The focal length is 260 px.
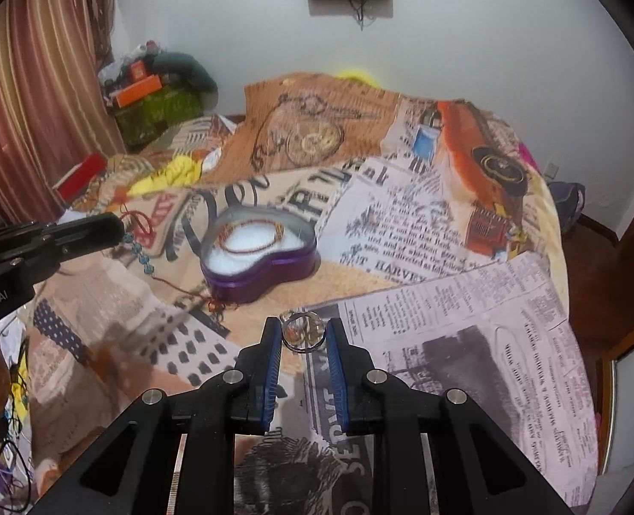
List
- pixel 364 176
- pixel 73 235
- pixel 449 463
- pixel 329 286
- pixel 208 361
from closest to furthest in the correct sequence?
pixel 449 463 < pixel 73 235 < pixel 208 361 < pixel 329 286 < pixel 364 176

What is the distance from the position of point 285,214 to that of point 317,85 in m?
0.512

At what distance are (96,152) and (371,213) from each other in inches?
74.90

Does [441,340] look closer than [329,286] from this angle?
Yes

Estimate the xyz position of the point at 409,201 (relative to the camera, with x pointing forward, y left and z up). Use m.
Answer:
(0.286, -0.107, 0.064)

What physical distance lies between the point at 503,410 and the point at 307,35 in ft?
5.058

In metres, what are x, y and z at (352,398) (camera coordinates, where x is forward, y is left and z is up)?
(0.072, -0.011, -0.043)

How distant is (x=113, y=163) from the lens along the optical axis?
78.2 cm

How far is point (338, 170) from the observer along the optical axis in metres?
0.341

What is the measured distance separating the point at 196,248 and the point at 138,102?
57.45 inches

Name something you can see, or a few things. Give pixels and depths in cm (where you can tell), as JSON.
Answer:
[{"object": "silver ring", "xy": [303, 336]}, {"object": "newspaper-print bedspread", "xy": [457, 312], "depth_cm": 19.4}, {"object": "purple heart-shaped tin", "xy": [261, 261], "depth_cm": 19.8}]

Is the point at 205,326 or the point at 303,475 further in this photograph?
the point at 205,326

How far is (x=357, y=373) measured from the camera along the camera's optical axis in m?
0.082

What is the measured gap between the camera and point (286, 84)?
0.557m

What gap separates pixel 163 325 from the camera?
185 mm

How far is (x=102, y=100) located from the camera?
1.063 metres

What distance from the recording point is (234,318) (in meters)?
0.195

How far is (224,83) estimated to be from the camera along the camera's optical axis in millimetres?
1331
